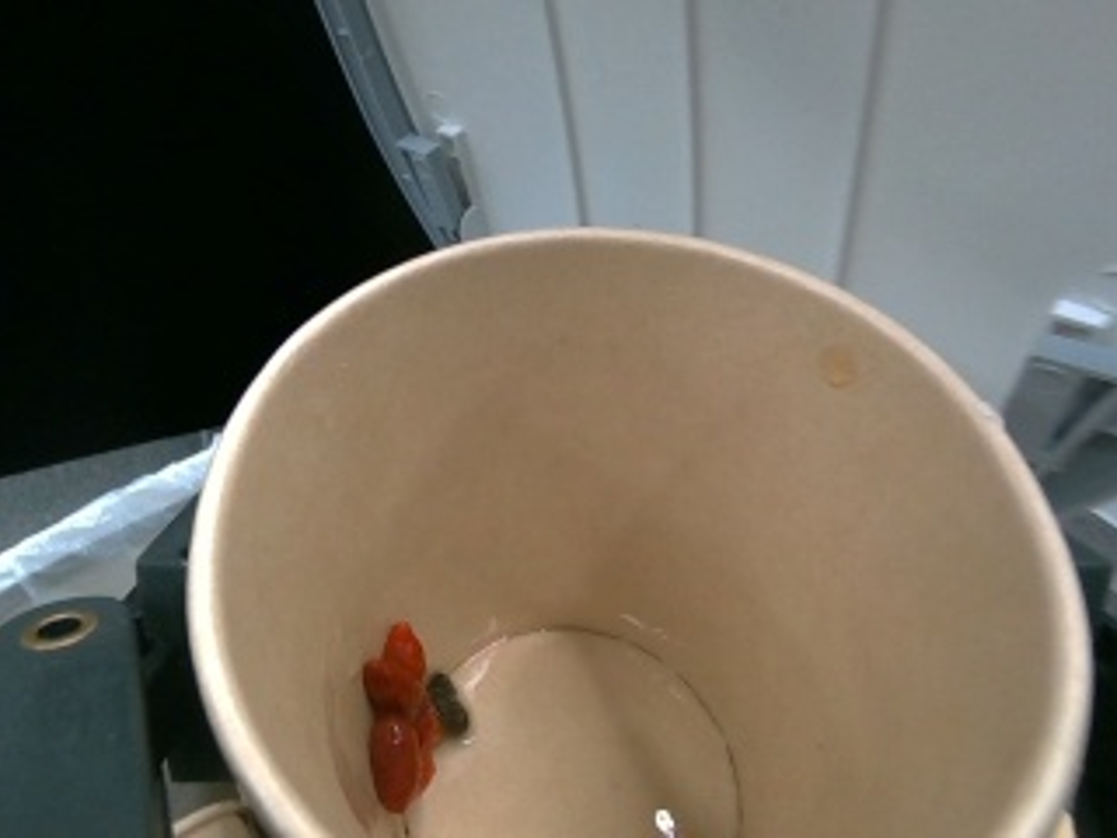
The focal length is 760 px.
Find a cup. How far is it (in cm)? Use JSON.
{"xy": [752, 525], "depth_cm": 11.2}
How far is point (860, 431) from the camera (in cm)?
8.8
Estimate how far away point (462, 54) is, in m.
0.181
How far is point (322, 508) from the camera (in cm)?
9.0
